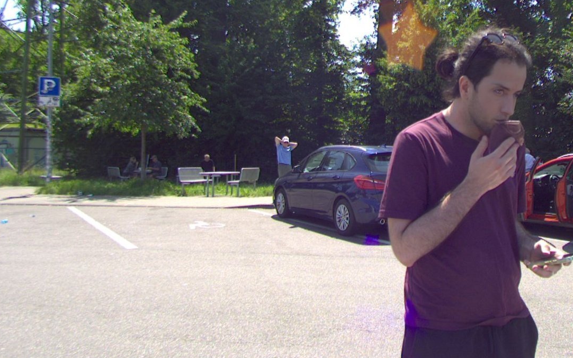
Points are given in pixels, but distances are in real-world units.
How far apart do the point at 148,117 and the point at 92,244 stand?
425 inches

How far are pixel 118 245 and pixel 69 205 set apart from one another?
698 centimetres

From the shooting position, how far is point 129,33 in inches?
723

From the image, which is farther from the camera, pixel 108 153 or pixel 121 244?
pixel 108 153

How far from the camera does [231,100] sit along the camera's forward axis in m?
30.6

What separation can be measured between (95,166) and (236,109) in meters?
10.3

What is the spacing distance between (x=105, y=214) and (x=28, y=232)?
2521mm

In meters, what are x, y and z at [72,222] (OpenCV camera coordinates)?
(-4.18, 0.81, 11.34)

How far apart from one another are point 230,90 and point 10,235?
17.7 m

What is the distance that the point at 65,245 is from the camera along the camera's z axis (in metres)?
8.65

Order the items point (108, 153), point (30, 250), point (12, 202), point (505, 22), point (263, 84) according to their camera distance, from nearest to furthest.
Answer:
point (505, 22) < point (30, 250) < point (12, 202) < point (263, 84) < point (108, 153)

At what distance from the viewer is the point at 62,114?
3221 cm

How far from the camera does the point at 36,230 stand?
10432 mm

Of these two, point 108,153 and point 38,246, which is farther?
point 108,153

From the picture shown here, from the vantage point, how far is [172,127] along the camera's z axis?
19289mm

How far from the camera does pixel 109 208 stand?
1398cm

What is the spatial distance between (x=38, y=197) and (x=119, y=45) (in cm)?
613

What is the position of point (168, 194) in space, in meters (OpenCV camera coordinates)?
(-3.62, 0.42, 17.40)

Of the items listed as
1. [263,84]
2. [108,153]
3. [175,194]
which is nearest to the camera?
[175,194]

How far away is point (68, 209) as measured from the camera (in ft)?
44.9

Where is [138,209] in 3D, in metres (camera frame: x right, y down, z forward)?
(-3.48, 0.69, 13.46)

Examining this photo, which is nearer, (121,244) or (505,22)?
(505,22)

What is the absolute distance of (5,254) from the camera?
798 centimetres
